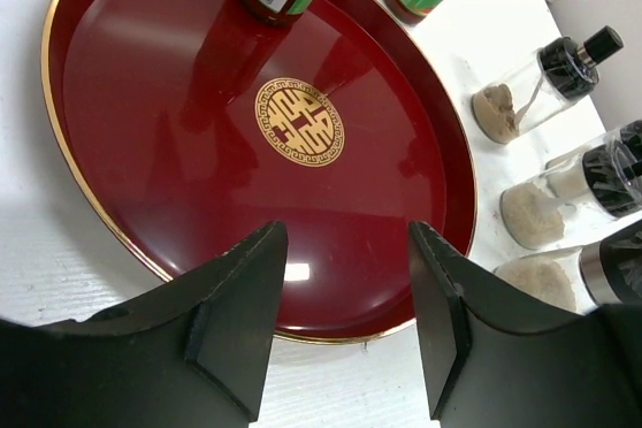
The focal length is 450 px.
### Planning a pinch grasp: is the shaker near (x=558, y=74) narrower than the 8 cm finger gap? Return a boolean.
True

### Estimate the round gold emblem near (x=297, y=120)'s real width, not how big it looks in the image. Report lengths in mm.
70

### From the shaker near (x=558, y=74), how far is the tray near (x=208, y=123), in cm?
30.6

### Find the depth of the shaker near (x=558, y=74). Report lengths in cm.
40.0

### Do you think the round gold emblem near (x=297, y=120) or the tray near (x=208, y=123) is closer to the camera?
tray

